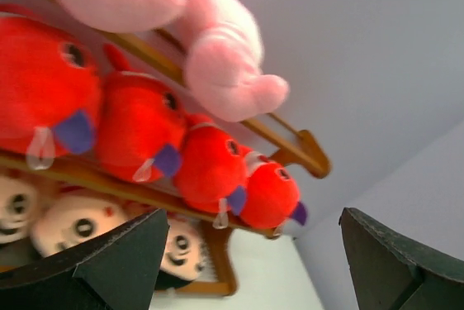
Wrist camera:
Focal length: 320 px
**If I want a cropped picture showing the purple fin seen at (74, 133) without the pink toy seen at (217, 28), should I cut from the right or left side?**
right

**If a robot asked for the item further right, in the camera's view, chose wrongly, which did it take, the red-orange fish toy seen at (50, 89) or the pink toy seen at (217, 28)?**
the red-orange fish toy

**To slide the purple fin to the horizontal centre of the photo, which way should it move, left or right?**
right

**If a plan requires the red-orange fish toy seen at (50, 89) to be left of the gripper in the camera view, is that requirement met?**
yes

